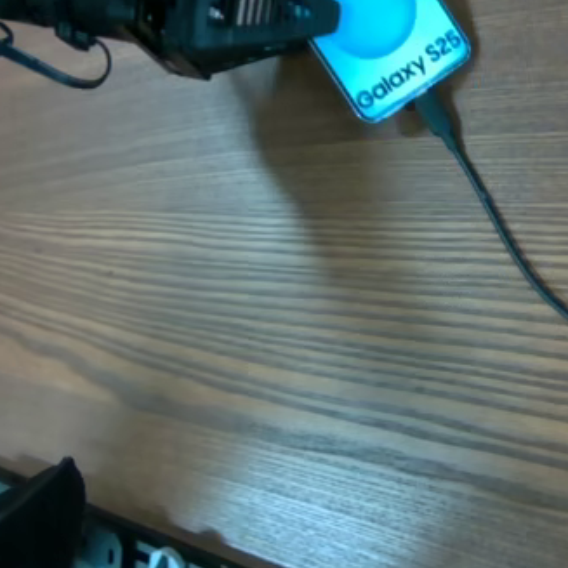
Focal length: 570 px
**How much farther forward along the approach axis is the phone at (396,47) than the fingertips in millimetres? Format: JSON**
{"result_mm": 247}

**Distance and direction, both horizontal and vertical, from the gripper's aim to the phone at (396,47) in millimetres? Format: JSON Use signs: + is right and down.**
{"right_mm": 21, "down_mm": -64}

